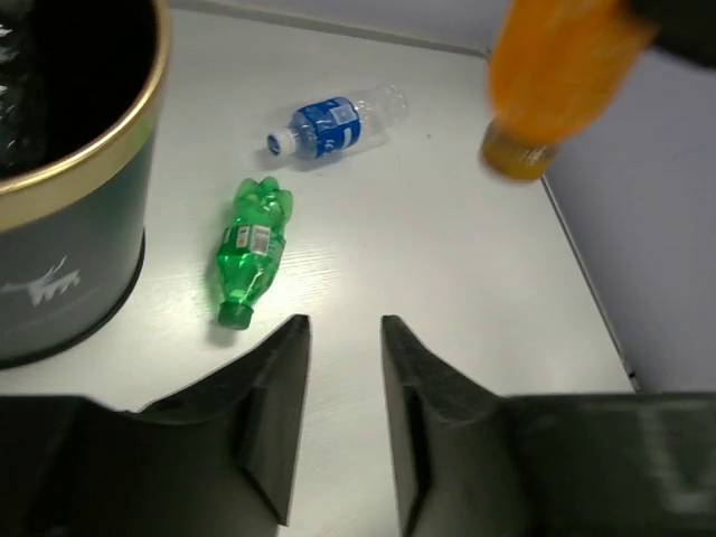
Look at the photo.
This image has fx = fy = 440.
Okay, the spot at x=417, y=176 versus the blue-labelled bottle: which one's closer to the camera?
The closer one is the blue-labelled bottle.
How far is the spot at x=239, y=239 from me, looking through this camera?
Roughly 421 millimeters.
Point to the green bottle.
x=252, y=252
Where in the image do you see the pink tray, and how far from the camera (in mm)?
I can't tell, because I don't see any pink tray.
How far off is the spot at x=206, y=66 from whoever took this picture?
I'd say 534 millimeters.
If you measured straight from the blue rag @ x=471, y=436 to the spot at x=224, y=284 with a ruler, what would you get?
I'd need a view that shows the blue rag, and this one doesn't.
